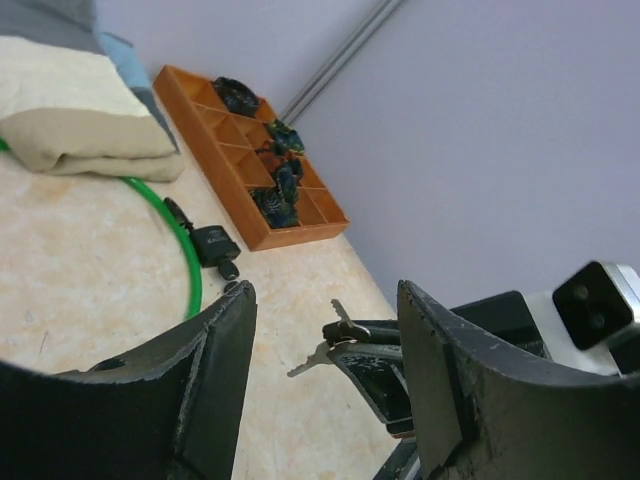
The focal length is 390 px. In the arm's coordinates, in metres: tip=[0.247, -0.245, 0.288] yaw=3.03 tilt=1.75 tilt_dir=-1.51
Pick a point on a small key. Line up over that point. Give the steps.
Small key: pixel (318, 357)
Going straight down, the gripper lands: below the image
Error right in the image: about 0.036 m
Error up in the image: about 0.014 m
Image right, in the arm's axes = (cos(yaw), sin(yaw)) = (cos(3.03), sin(3.03)) = (-0.994, 0.111)
Image up, in the arm's axes = (-sin(yaw), cos(yaw)) = (-0.111, -0.994)
Move = error right * image right + error up * image up = 0.036 * (-0.994, 0.111) + 0.014 * (-0.111, -0.994) = (-0.037, -0.010) m
New position = tip + move = (0.247, -0.245) + (-0.037, -0.010) = (0.210, -0.255) m
Length of the move = sqrt((-0.037)^2 + (-0.010)^2) = 0.038 m
Lined up before moving (within 0.02 m)? 0.038 >= 0.02, so no
